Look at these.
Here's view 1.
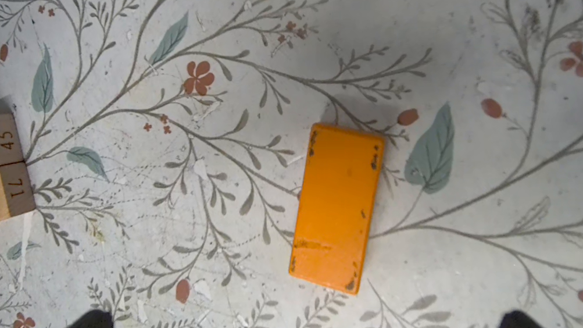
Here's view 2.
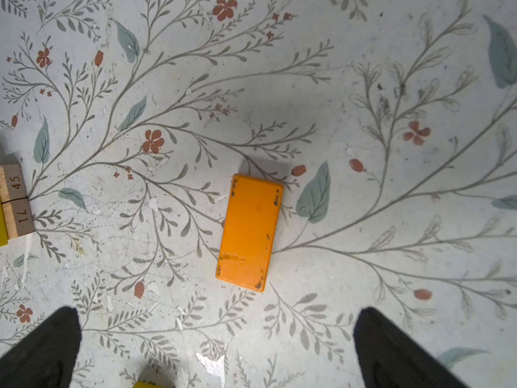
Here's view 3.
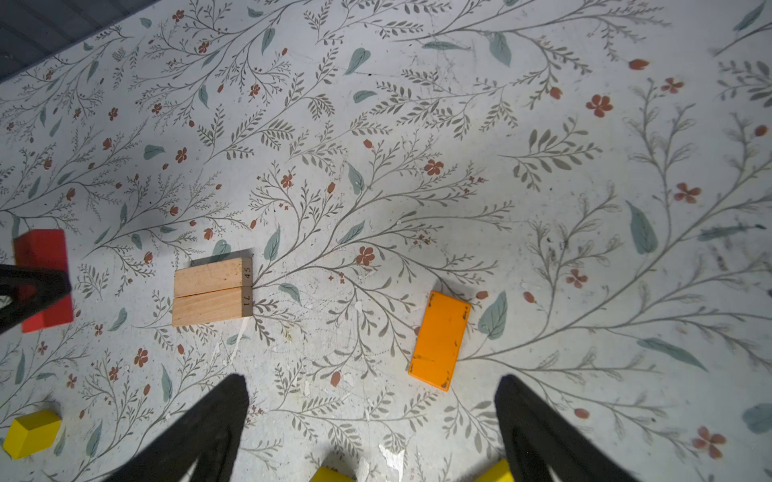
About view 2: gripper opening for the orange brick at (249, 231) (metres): 0.029
